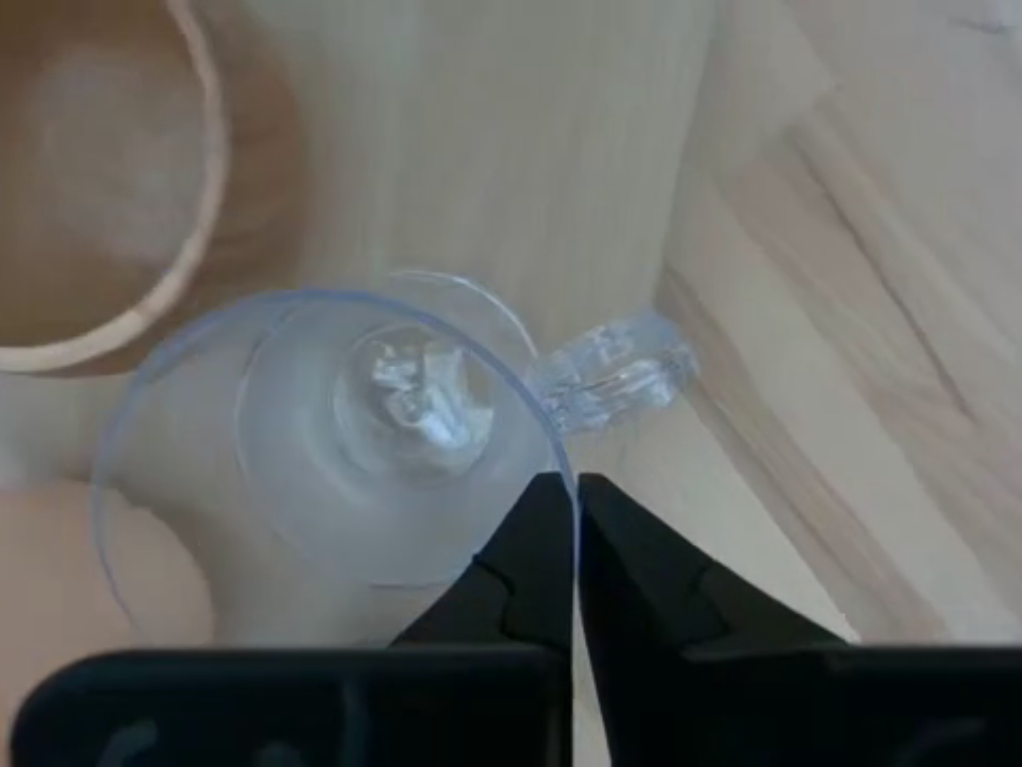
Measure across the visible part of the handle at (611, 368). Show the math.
True size ≈ 1.9 cm
Endpoints: (597, 328), (628, 416)
Apparent size = √((628 - 597)² + (416 - 328)²) = 93 px
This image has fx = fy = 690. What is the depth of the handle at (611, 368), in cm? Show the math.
Depth = focal length · true size / apparent size = 690 · 1.9 / 93 = 14.1 cm
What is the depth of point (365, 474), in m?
0.163
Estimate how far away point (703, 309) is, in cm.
22.1
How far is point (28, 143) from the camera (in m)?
0.157
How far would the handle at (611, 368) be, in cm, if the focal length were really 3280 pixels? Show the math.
Depth = focal length · true size / apparent size = 3280 · 1.9 / 93 = 67.0 cm
